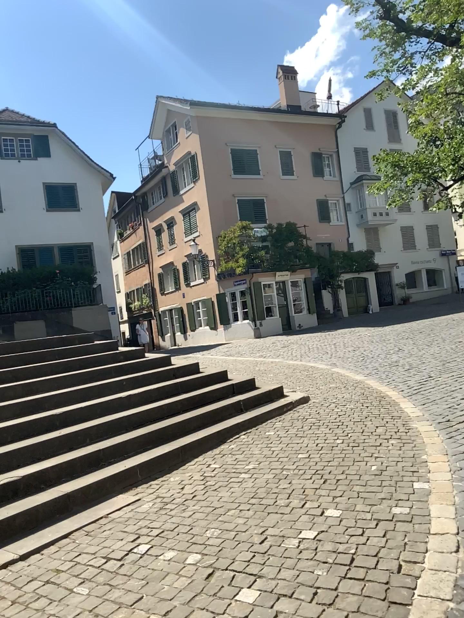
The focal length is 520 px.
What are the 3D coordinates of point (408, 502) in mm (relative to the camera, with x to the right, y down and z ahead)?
(1110, 1234, 3258)

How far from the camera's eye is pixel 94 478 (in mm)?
4262

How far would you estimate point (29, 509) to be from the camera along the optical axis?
369 centimetres

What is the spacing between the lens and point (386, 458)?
13.6ft

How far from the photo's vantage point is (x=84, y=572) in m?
2.87

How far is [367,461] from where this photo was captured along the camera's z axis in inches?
164

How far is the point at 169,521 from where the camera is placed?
3.39m

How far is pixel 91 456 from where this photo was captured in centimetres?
456

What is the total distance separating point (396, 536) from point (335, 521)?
1.28 feet

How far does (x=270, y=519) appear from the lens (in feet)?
10.7

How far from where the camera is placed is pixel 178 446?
496 cm

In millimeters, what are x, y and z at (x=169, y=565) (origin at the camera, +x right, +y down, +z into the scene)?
(-349, 1413, 2822)

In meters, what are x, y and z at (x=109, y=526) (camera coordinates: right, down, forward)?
(-0.83, 1.47, 3.45)

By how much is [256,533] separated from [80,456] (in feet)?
6.73
